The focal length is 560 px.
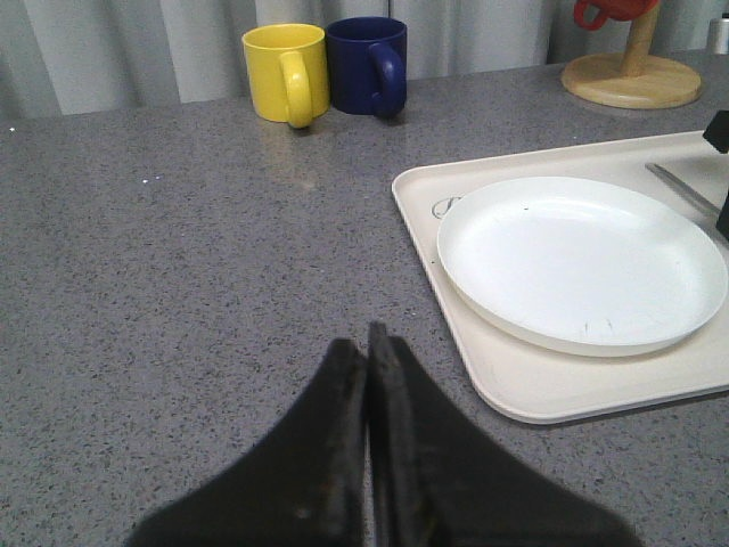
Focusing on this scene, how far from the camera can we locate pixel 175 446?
0.982 ft

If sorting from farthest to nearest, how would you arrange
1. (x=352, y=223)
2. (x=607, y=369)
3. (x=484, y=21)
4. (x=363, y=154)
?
(x=484, y=21)
(x=363, y=154)
(x=352, y=223)
(x=607, y=369)

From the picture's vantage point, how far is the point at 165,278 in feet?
1.350

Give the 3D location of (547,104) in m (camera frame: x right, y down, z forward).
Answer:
(0.206, -0.163, 0.635)

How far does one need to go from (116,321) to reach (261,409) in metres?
0.131

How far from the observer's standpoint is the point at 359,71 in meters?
0.597

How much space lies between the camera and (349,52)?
23.16 inches

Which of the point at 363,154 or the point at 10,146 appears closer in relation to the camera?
the point at 363,154

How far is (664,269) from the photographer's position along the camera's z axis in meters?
0.393

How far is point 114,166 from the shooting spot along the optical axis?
554mm

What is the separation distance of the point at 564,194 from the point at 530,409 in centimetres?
21.8

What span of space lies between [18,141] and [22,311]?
30.2 centimetres

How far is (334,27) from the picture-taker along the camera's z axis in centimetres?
63.2

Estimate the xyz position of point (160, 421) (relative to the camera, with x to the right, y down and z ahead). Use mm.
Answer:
(-114, 96, 313)

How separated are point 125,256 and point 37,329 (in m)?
0.084

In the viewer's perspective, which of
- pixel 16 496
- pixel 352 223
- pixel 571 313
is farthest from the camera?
pixel 352 223

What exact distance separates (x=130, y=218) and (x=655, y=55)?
68.7 cm

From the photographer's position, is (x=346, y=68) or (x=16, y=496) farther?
(x=346, y=68)

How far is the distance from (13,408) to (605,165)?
0.495 meters

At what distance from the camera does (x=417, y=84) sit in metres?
0.700

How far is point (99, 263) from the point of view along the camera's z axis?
0.428 m

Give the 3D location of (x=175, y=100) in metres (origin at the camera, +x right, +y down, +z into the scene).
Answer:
(-0.232, -0.180, 0.688)

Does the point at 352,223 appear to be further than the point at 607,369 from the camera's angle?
Yes
